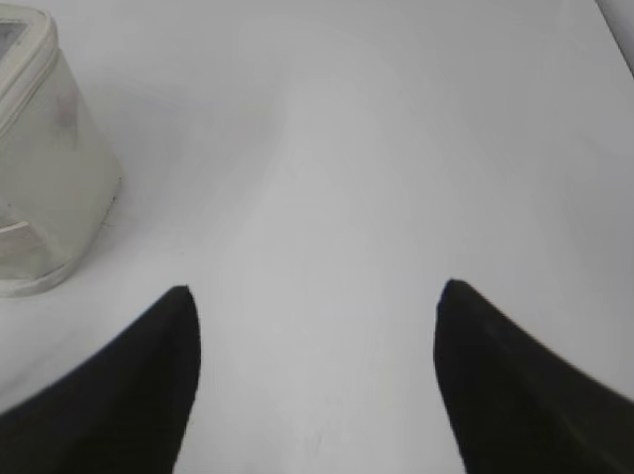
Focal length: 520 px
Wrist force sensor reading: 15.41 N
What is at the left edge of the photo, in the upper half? It is a pale, off-white container-like object with a rounded rim, only partly in view.
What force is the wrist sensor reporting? 15.41 N
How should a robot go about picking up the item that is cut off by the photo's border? Move to see it fully, then grip gently.
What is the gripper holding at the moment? Nothing; the gripper is empty.
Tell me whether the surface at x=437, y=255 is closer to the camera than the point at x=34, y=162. no
